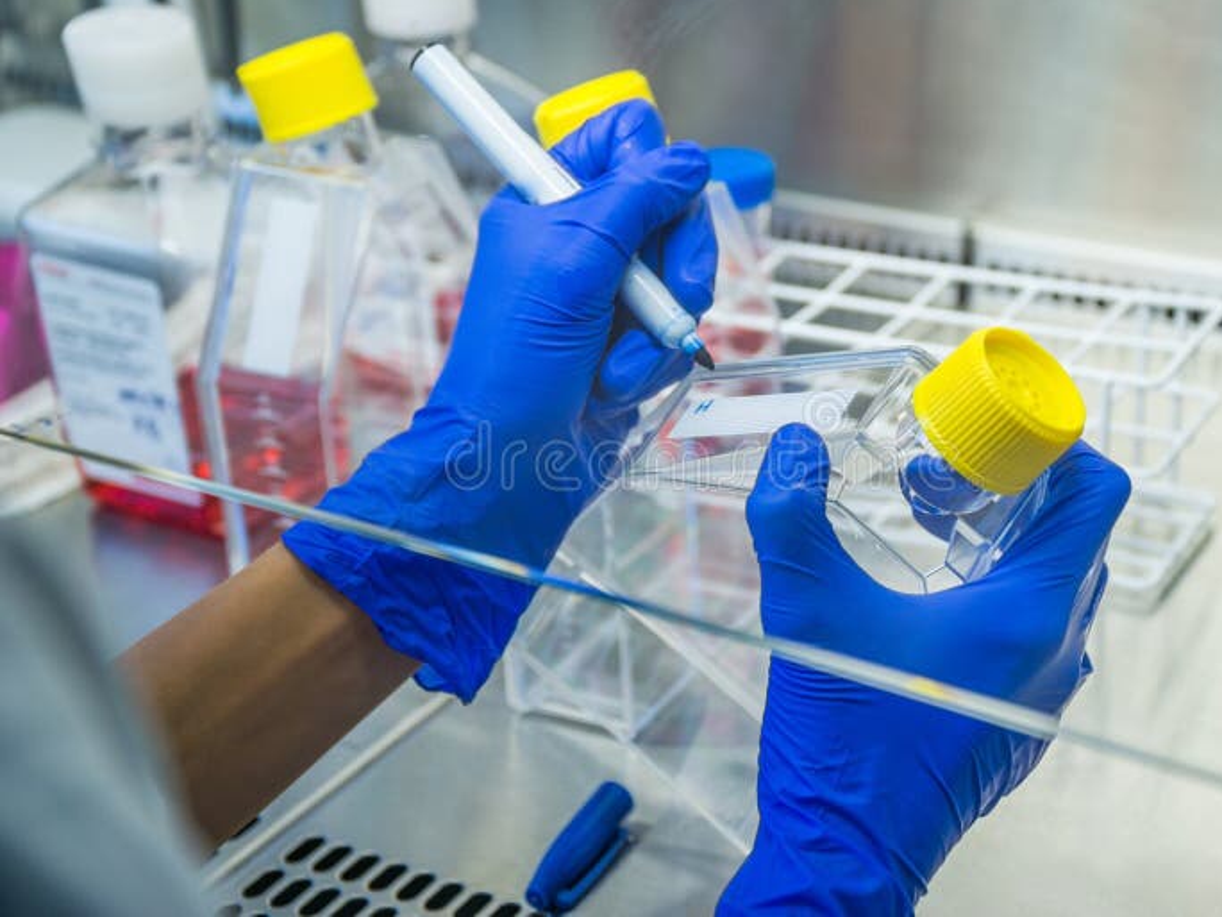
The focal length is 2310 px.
[request] What would you say the width of the white bottle cap near <136, 65> is? Roughly is fine.
[reply] About 0.04 metres.
[request] Looking at the picture, what's the actual width of the yellow screw cap near <999, 410>? Roughly is fine.
[reply] About 0.04 metres.
[request] What's the depth to the white bottle cap near <136, 65>? Roughly is fine.
[reply] About 0.80 metres.
[request] what is distance of the yellow screw cap near <999, 410> to the camera
Roughly is fine.
[reply] About 0.55 metres.
[request] How long is the white label on flask near <113, 370>, as best you can tell? Roughly is fine.
[reply] About 0.09 metres.
[request] Which has more distance from the camera: the white label on flask near <113, 370> or the blue nitrile glove near <526, 397>?
[reply] The white label on flask.
